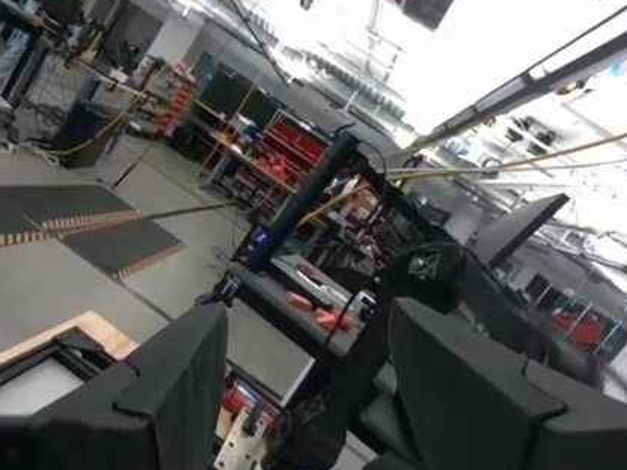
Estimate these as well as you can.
[request] Compared to the spot at pixel (186,323), how much farther from the lens is the spot at pixel (237,89)? (in cm) Digits only.
[reply] 541
[request] Need depth of the spot at pixel (68,178) from the camera. (in cm) Digits only.
[reply] 374
[request] What's the depth to the spot at pixel (175,383)? (in cm) Digits only.
[reply] 6
